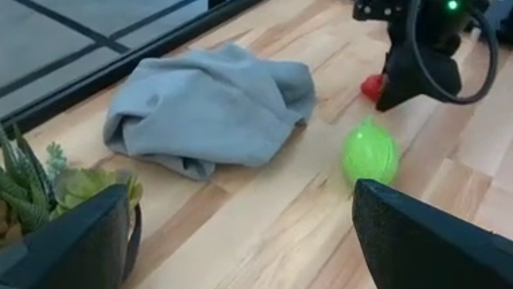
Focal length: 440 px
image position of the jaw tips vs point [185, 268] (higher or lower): higher
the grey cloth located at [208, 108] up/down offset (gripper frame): down: 7 cm
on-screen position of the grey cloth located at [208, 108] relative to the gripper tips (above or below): above
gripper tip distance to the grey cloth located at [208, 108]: 32 cm
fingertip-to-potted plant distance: 22 cm
